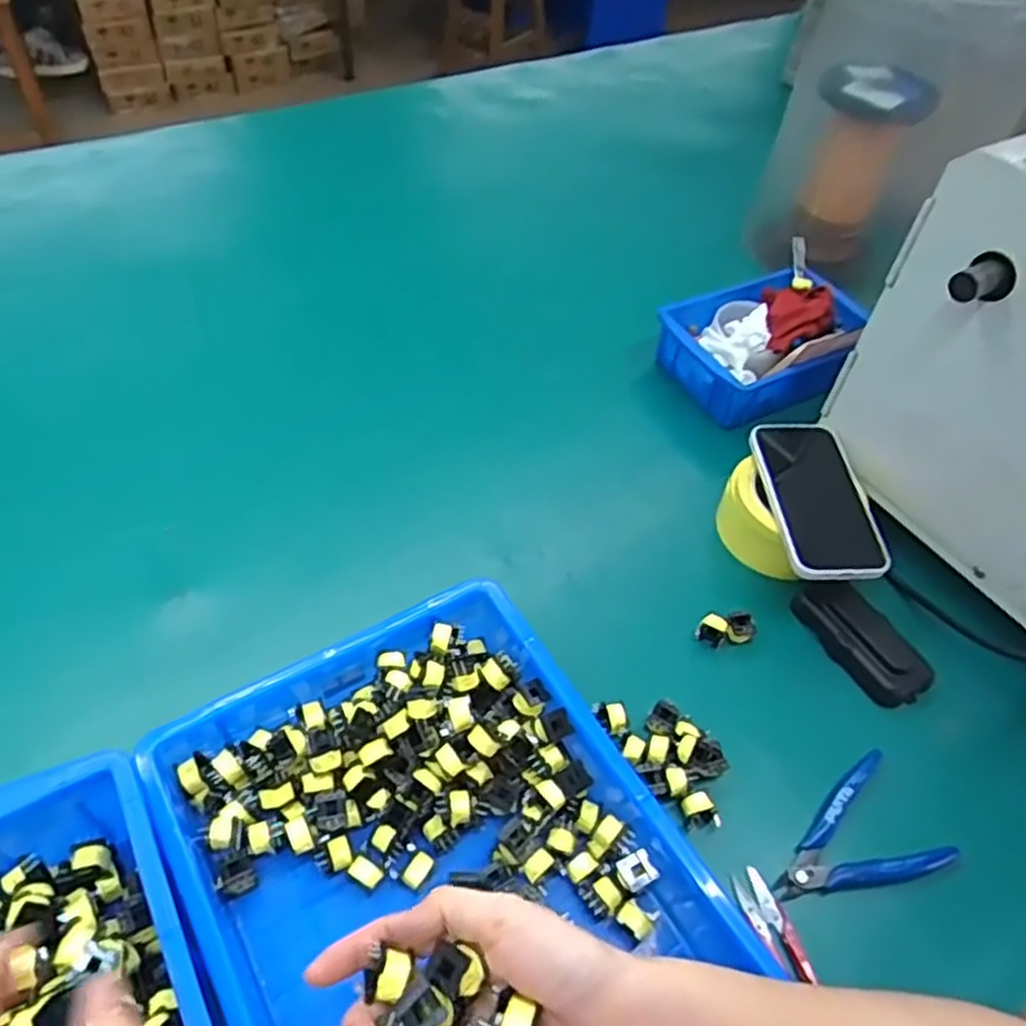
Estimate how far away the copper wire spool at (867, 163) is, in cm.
80.1
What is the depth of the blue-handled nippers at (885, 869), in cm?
49.6
